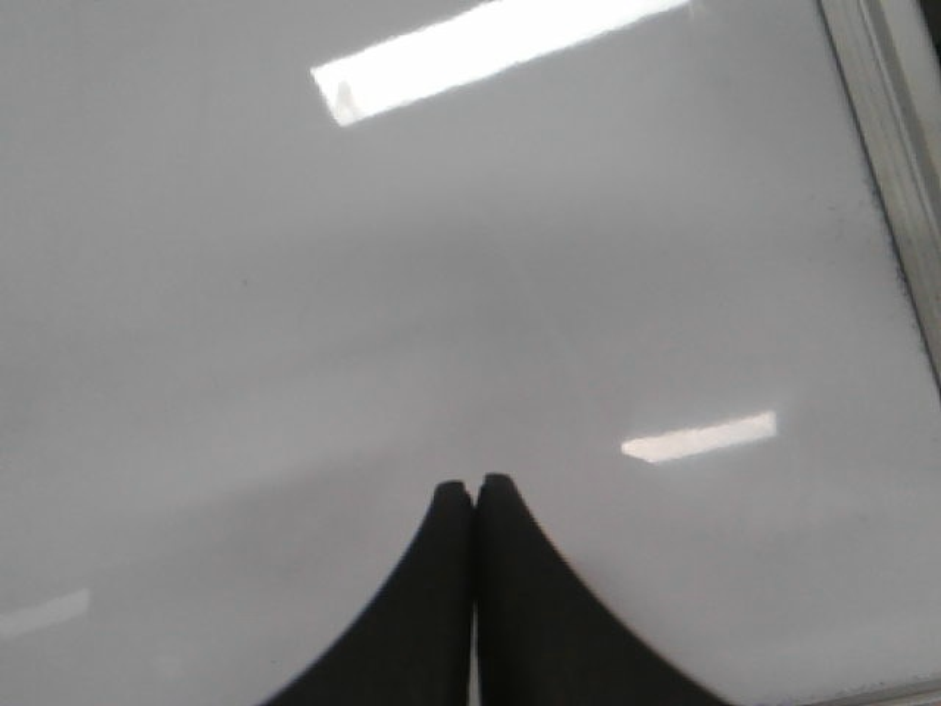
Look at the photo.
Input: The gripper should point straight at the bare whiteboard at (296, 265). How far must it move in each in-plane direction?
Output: 4.8 centimetres left; 2.0 centimetres up
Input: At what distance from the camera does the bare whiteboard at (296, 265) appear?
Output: 19.6 centimetres
